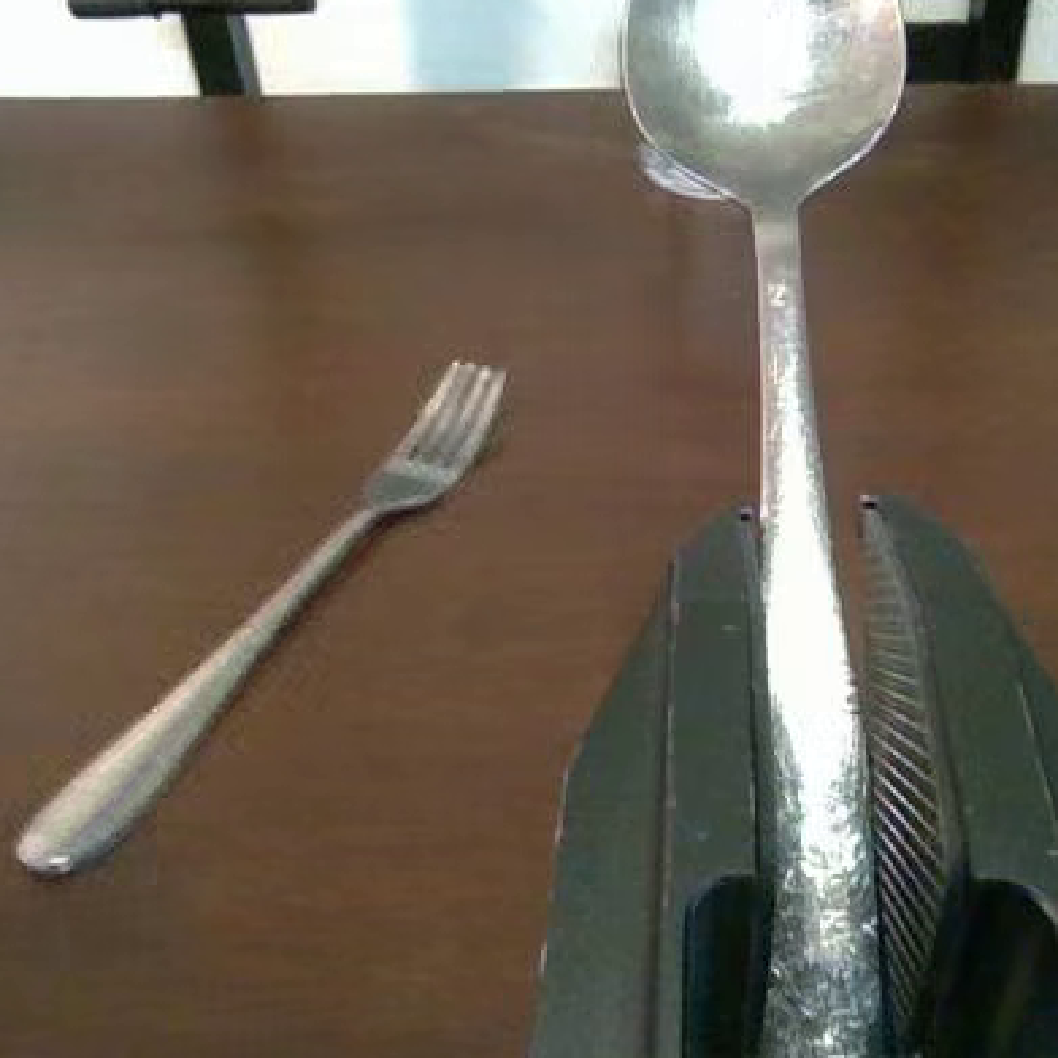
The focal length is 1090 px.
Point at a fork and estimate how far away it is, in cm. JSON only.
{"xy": [85, 821], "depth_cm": 20.9}
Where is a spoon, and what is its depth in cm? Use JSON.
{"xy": [764, 36], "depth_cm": 15.0}
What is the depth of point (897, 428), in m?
0.310
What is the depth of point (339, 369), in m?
0.345
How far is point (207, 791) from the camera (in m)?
0.216
